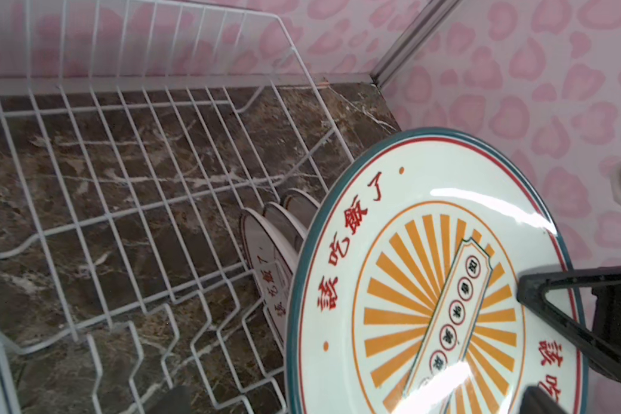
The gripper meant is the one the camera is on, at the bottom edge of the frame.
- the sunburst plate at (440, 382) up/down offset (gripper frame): Down: 9.4 cm.
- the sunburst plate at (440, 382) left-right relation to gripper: Right.
